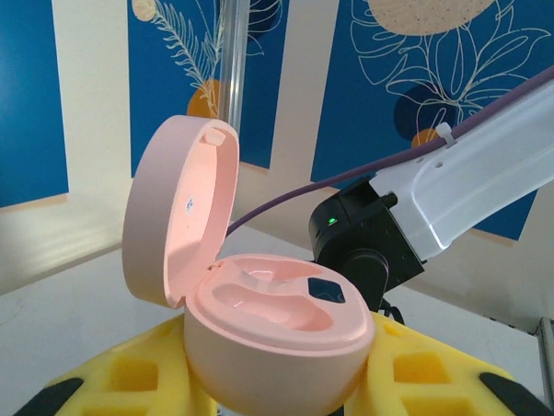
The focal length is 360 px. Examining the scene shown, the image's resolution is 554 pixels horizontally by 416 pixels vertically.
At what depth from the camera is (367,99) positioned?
71.7cm

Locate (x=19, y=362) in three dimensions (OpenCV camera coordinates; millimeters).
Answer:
(-306, 183, 428)

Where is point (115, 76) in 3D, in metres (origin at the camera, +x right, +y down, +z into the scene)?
(-0.278, -0.226, 0.613)

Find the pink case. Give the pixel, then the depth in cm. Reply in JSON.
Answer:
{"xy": [274, 336], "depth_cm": 6.1}

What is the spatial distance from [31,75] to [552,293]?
2.978 ft

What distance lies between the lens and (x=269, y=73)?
32.04 inches

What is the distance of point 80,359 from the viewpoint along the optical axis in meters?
0.443

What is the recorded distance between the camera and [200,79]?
788 millimetres

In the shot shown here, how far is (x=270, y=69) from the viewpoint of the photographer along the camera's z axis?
2.657ft

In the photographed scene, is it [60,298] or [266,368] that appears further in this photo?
[60,298]

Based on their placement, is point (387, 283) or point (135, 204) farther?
point (387, 283)

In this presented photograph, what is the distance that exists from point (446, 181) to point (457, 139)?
35mm

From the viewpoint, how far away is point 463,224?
0.778 ft

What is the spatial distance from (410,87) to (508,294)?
425 millimetres

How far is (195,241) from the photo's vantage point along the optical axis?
0.104m

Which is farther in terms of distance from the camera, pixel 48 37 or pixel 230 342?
pixel 48 37

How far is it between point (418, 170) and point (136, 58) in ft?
1.902

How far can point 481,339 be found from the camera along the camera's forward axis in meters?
0.573
